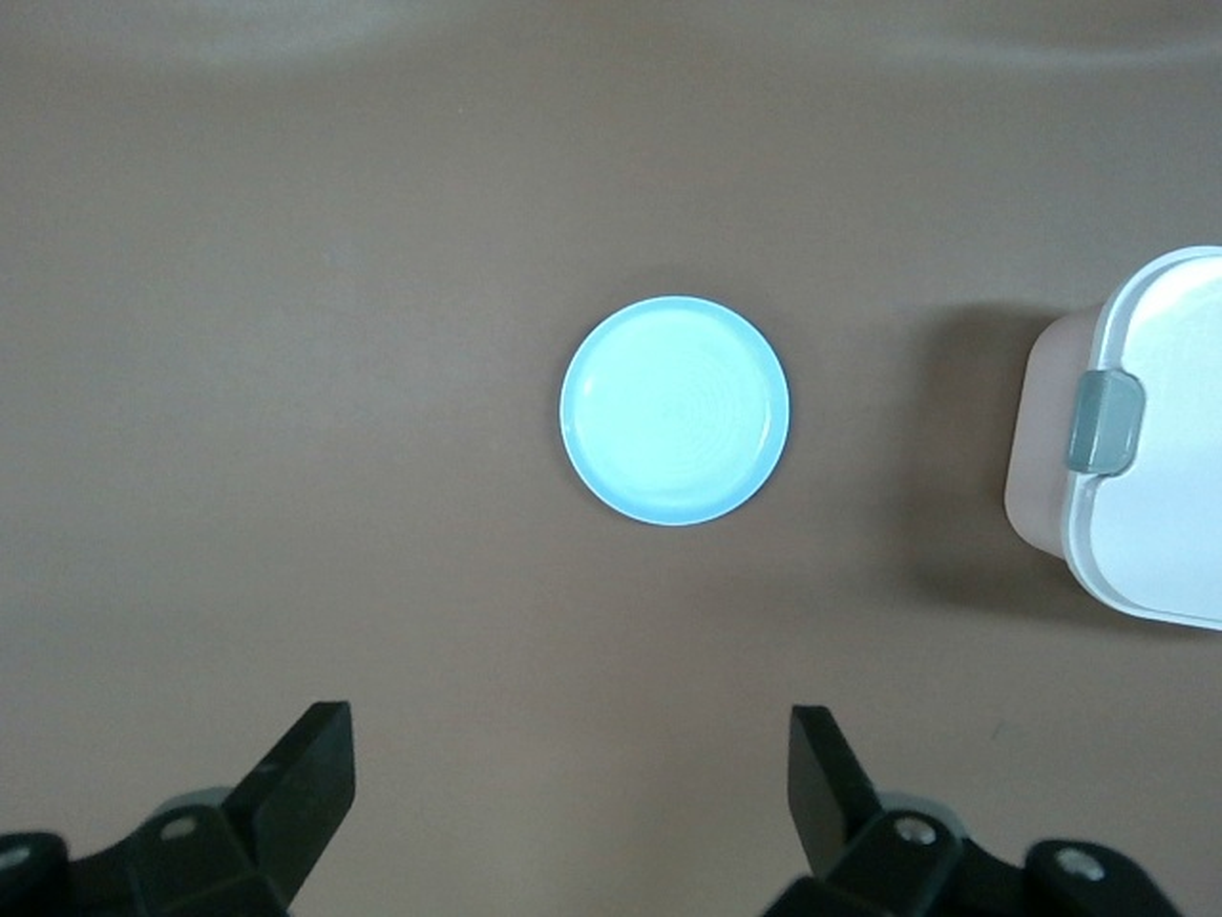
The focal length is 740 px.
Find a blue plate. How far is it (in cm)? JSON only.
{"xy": [676, 392], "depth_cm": 61.5}
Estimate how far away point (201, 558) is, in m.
0.638
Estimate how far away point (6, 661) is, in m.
0.647
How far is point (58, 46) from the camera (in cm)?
61.1
